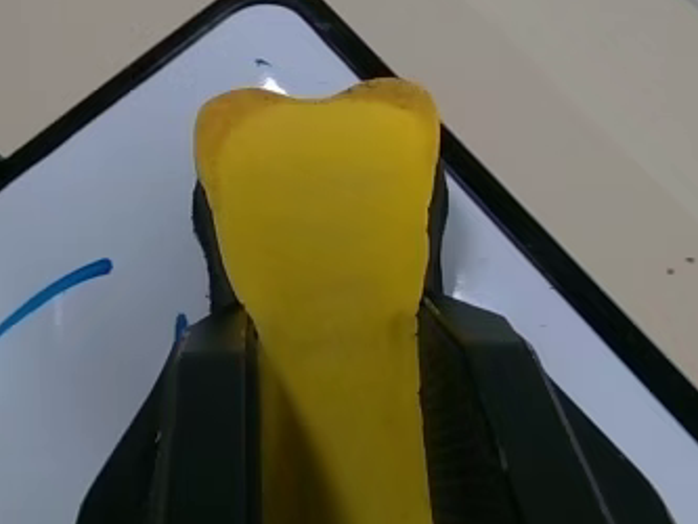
What's the range from the camera to the surface at (61, 210)?
=> ~5.3 inches.
Is the eraser at (330, 363) further back in the scene than the surface at (70, 319)? (Y/N)
=> N.
please estimate depth for the surface at (374, 361)
=> ~3.9 inches.
Let me check the distance from the surface at (363, 300) to the short blue stroke at (72, 279).
=> ~2.2 inches.
